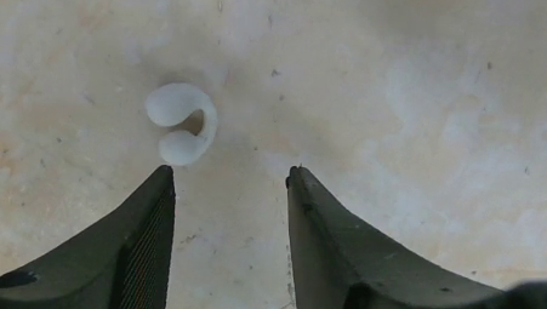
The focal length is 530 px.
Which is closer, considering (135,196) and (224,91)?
(135,196)

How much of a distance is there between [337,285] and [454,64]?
120mm

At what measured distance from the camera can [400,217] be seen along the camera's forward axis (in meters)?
0.20

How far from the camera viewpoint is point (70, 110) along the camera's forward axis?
18.3cm

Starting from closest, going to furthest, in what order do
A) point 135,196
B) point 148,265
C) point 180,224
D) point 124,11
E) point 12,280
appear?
point 12,280 < point 148,265 < point 135,196 < point 124,11 < point 180,224

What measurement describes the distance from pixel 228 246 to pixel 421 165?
7.5 cm

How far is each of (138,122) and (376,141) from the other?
8.4 cm

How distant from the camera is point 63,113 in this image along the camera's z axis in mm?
183

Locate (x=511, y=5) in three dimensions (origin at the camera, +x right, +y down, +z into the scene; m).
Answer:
(0.078, -0.049, 0.175)

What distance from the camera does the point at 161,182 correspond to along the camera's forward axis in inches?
5.12

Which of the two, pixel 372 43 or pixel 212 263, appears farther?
pixel 212 263

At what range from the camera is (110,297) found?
0.07m

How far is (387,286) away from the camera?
0.07m

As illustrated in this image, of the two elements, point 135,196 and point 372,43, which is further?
point 372,43

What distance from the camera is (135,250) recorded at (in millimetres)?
88

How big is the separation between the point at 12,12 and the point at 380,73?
5.09 inches

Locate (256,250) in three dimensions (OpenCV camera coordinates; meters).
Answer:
(-0.007, 0.035, 0.198)

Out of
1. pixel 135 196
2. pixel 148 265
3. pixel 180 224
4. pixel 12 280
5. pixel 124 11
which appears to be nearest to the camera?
pixel 12 280

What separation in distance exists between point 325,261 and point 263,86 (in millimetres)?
98

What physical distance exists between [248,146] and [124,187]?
4.8 centimetres

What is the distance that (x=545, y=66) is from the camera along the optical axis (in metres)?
0.18

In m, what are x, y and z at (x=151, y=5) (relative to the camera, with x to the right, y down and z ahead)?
(-0.042, -0.051, 0.173)

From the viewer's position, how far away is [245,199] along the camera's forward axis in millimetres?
192
